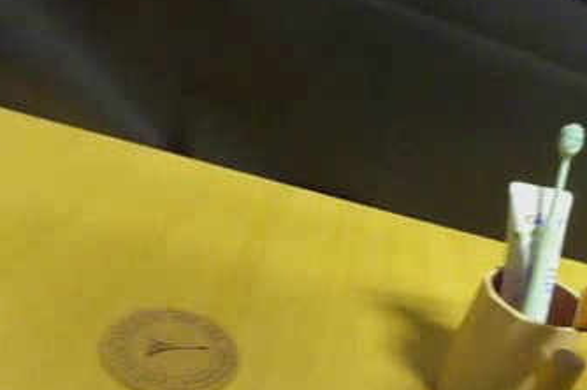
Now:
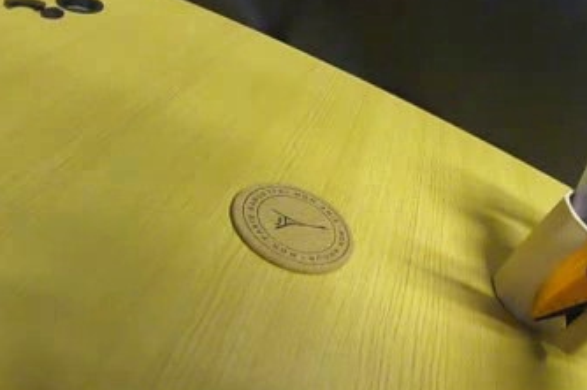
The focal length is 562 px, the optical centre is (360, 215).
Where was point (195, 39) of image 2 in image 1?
[81, 165]
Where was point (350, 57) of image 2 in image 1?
[246, 154]
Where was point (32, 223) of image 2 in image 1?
out of view
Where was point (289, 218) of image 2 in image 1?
[163, 343]
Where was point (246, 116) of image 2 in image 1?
[127, 238]
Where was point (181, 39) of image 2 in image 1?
[67, 167]
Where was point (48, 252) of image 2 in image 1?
out of view
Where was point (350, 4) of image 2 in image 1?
[229, 100]
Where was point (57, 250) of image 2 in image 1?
out of view
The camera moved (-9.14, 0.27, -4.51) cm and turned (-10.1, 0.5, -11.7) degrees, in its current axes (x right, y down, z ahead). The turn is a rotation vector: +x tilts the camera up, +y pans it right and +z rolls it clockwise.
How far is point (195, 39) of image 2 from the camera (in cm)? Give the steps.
Match in image 1: (81, 165)
Lens distortion: too large to triangulate
Depth by eye ~ 54.6 cm
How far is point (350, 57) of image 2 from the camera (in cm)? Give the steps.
Match in image 1: (246, 154)
Lens distortion: too large to triangulate
Depth by eye ~ 63.1 cm
